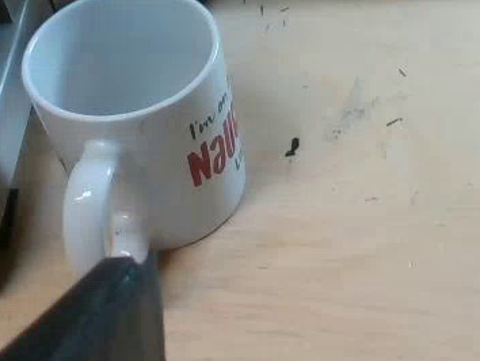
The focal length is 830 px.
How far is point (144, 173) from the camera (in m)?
0.344
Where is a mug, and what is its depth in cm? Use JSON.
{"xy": [126, 83], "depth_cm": 40.5}
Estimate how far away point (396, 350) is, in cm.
35.4
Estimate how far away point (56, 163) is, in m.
0.430
